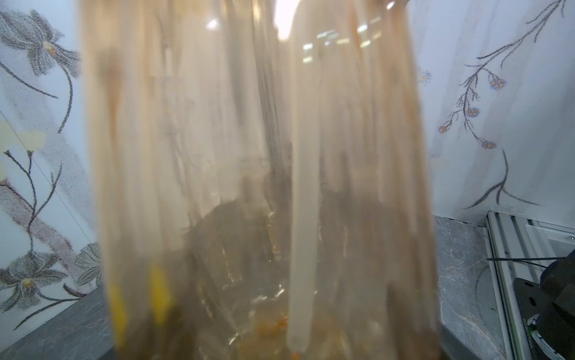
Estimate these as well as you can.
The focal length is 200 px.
What's the distance from my viewpoint to point (464, 144)? Use centimeters.
Answer:
51.0
Hey, which is nearer the camera, point (517, 290) or point (478, 11)?
Answer:
point (517, 290)
how far away is point (483, 262) from the camera in this shot
Use centimeters.
Answer:
42.3
Is point (84, 123) out past 70 centimeters from the camera? Reply YES or NO.
Answer:
NO
closest to cam between point (58, 314) and point (494, 244)?
Answer:
point (58, 314)
How far apart, point to point, are point (483, 262) and point (478, 11)? Use centimeters.
Answer:
49.2
